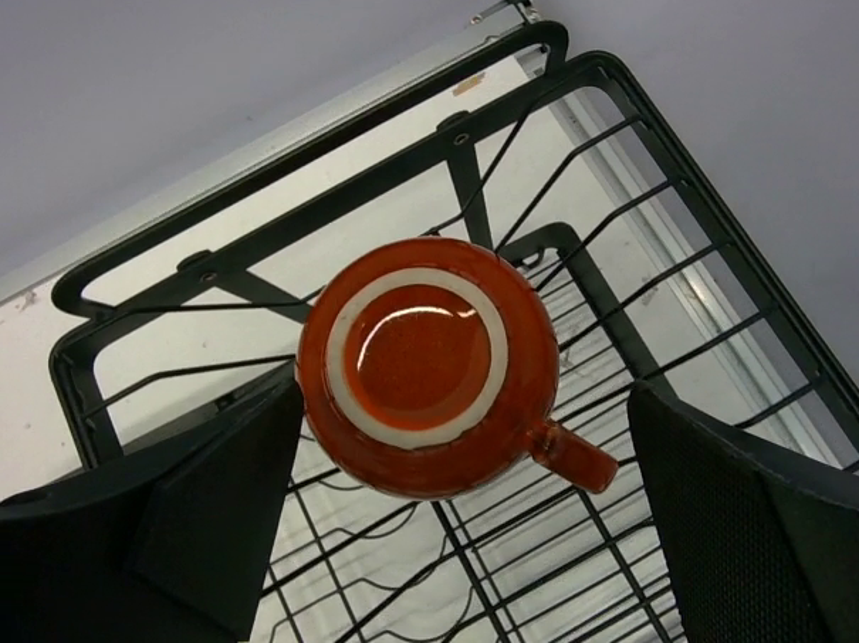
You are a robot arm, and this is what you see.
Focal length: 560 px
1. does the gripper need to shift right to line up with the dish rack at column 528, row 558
Yes.
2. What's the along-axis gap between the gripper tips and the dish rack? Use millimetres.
27mm forward.
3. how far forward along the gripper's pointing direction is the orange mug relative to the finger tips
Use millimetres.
7mm or so.
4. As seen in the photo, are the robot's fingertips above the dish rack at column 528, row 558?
Yes.
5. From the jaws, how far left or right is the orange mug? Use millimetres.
That's 9mm to the left.
